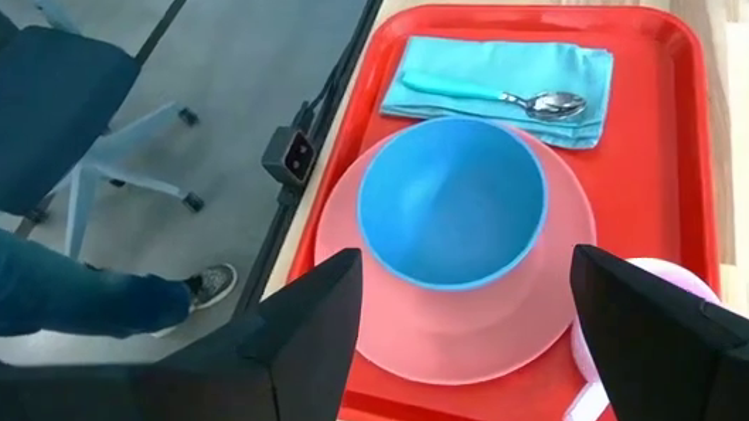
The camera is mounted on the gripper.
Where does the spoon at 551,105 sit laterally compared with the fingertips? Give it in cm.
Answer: 11.9 centimeters to the right, more or less.
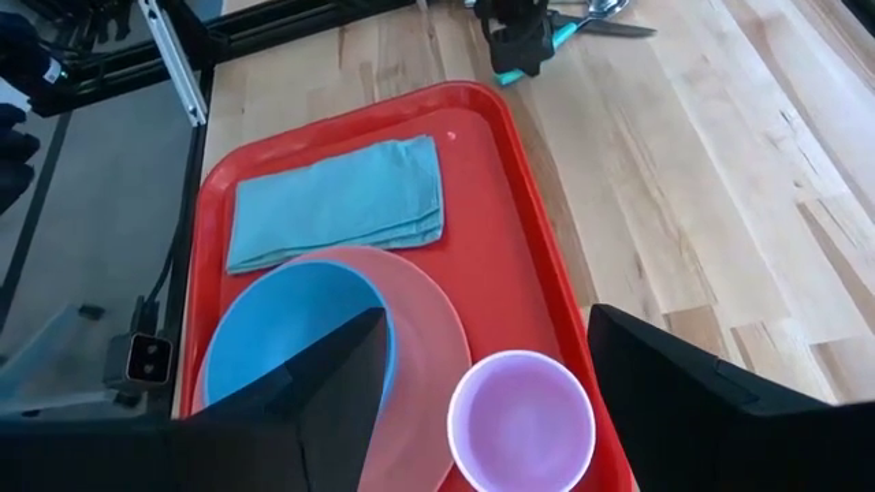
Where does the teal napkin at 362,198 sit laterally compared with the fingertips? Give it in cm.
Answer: 9.7 centimeters to the left, more or less.
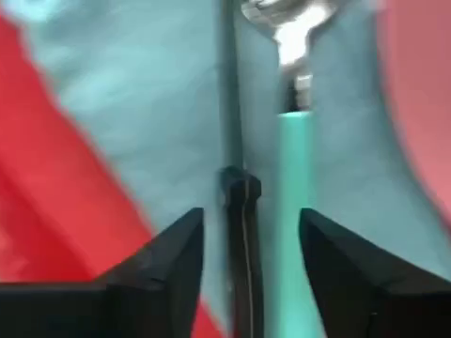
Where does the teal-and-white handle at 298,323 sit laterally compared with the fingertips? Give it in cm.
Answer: 2.2 centimeters to the right, more or less.
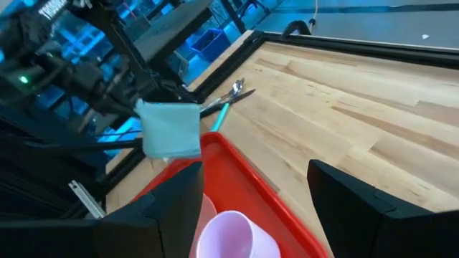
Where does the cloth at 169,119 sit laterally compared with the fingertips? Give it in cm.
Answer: 15.0 centimeters to the left, more or less.
